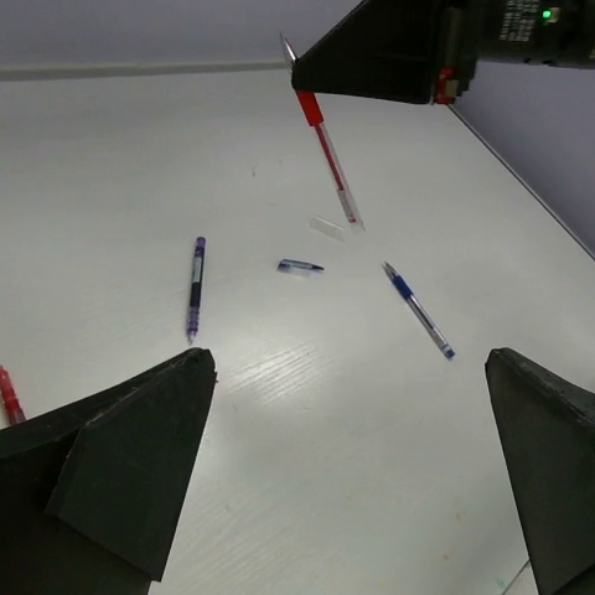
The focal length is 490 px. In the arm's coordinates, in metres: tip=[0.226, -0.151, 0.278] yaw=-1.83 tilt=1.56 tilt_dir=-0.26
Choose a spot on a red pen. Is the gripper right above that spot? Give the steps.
Red pen: pixel (1, 384)
Going straight down, the gripper lands at: (217, 544)
Offset right in the picture ≈ -0.172 m
Offset up in the picture ≈ 0.089 m
Picture right, in the arm's axes = (cos(yaw), sin(yaw)) = (cos(-1.83), sin(-1.83)) = (-0.256, -0.967)
Picture up, in the arm's axes = (-sin(yaw), cos(yaw)) = (0.967, -0.256)
Move = offset right · picture right + offset up · picture up = -0.172 · (-0.256, -0.967) + 0.089 · (0.967, -0.256) = (0.130, 0.144) m
Target = tip + move = (0.226, -0.151) + (0.130, 0.144) = (0.356, -0.007) m
Distance to move = √(0.130² + 0.144²) = 0.194 m
Lined up (within 0.02 m)? 0.194 ≥ 0.02, so no
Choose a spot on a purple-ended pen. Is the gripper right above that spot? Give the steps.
Purple-ended pen: pixel (197, 269)
Going straight down, the gripper lands at: (217, 544)
Offset right in the picture ≈ -0.064 m
Offset up in the picture ≈ 0.235 m
Picture right, in the arm's axes = (cos(yaw), sin(yaw)) = (cos(-1.83), sin(-1.83)) = (-0.256, -0.967)
Picture up, in the arm's axes = (-sin(yaw), cos(yaw)) = (0.967, -0.256)
Move = offset right · picture right + offset up · picture up = -0.064 · (-0.256, -0.967) + 0.235 · (0.967, -0.256) = (0.244, 0.002) m
Target = tip + move = (0.226, -0.151) + (0.244, 0.002) = (0.470, -0.149) m
Distance to move = √(0.244² + 0.002²) = 0.244 m
Lined up (within 0.02 m)? 0.244 ≥ 0.02, so no
